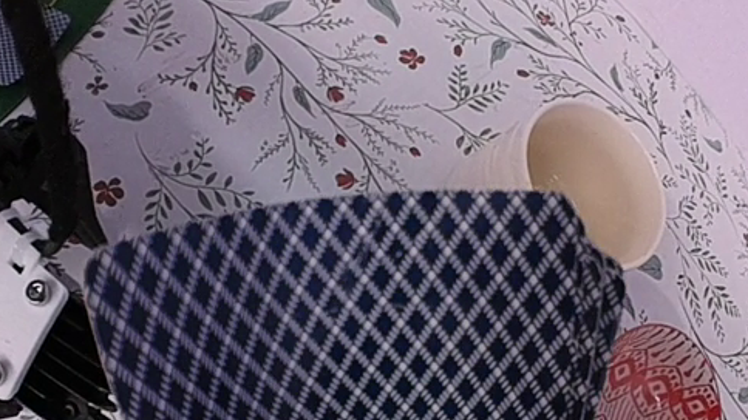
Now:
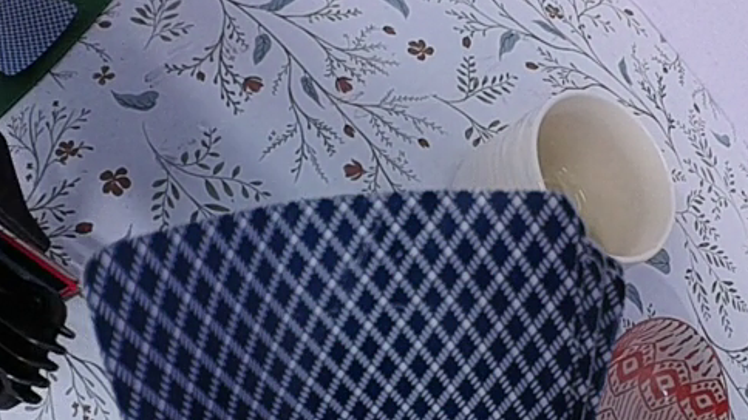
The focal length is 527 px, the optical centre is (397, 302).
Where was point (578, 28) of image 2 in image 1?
[570, 35]
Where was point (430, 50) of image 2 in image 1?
[421, 58]
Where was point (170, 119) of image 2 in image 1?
[163, 129]
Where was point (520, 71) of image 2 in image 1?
[511, 79]
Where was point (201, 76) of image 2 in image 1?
[194, 86]
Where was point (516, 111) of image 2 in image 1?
[507, 119]
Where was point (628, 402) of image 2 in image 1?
[620, 408]
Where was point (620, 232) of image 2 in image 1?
[611, 239]
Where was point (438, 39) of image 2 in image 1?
[429, 48]
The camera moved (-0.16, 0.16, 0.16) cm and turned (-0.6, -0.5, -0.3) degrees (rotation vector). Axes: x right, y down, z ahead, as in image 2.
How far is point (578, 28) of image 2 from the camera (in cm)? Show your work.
Match in image 1: (570, 35)
Lens distortion: too large to triangulate
Estimated depth: about 35.8 cm
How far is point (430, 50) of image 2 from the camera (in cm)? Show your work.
Match in image 1: (421, 58)
Lens distortion: too large to triangulate
Estimated depth: about 31.1 cm
